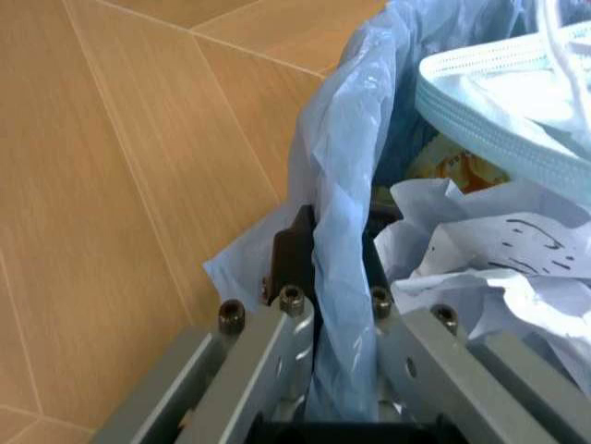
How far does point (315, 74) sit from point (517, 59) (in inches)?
14.16

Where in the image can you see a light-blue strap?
(499, 103)

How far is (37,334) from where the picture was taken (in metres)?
0.308

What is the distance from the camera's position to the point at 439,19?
0.149m

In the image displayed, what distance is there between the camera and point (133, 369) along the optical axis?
31.1cm

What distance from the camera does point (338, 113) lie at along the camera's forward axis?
0.106 metres

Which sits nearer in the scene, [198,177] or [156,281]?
[156,281]

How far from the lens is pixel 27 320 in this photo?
0.310 meters

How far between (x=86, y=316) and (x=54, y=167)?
0.496 ft

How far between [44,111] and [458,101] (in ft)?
1.557

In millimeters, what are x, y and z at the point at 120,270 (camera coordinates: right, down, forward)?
(-198, 40, 340)

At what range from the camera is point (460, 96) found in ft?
0.402

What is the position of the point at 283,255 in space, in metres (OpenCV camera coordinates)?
(-0.004, 0.008, 0.105)

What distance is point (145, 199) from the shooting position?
14.54 inches

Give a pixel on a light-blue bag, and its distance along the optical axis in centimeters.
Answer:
[350,139], 10.3 centimeters

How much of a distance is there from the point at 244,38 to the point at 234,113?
10.9 cm

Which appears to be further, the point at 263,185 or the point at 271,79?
the point at 271,79

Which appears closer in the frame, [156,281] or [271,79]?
[156,281]

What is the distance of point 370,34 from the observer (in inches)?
5.11
